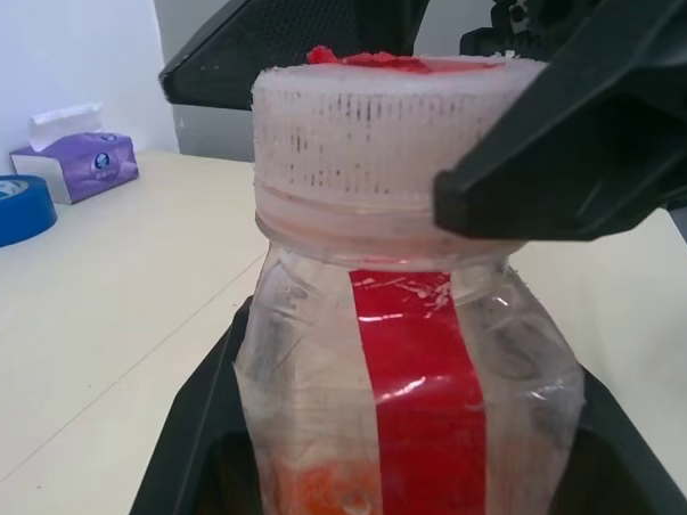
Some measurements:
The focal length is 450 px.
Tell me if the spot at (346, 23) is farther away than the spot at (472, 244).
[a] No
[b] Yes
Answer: [b] Yes
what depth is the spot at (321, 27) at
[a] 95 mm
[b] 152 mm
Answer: [a] 95 mm
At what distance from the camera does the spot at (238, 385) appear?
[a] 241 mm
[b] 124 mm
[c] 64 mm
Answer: [c] 64 mm
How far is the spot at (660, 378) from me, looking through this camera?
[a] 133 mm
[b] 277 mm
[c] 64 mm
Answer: [b] 277 mm
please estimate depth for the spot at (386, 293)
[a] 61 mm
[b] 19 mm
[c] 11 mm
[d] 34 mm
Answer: [a] 61 mm
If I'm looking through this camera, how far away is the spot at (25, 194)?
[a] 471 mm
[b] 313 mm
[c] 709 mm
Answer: [a] 471 mm
